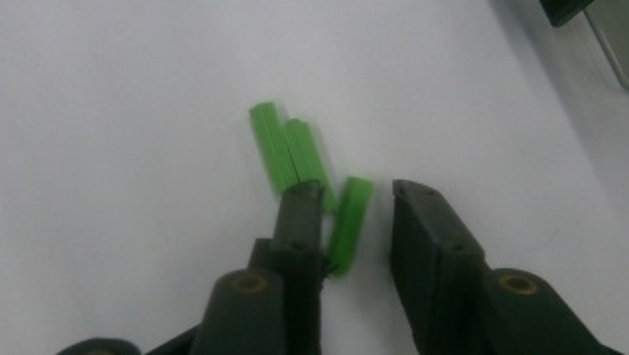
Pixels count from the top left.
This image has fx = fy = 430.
Prompt: Which lies at the greater depth: the spot at pixel <521, 298> or the spot at pixel <46, 208>? Return JSON.
Response: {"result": "spot at pixel <46, 208>"}

Prompt: How far off is the spot at pixel <125, 160> from whoever took this picture (cm)? Return JSON.
Response: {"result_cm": 11.7}

Prompt: Camera distance of the spot at pixel <586, 298> (cm)? Return JSON.
Response: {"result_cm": 10.6}

Prompt: What's the distance to the spot at pixel <610, 190> from the camera position (cm)? Return JSON.
Response: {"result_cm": 10.8}

Prompt: Estimate the distance that separates the spot at pixel <610, 190> and the spot at pixel <351, 223>. Report lengths in cm. Return JSON.
Response: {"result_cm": 6.7}

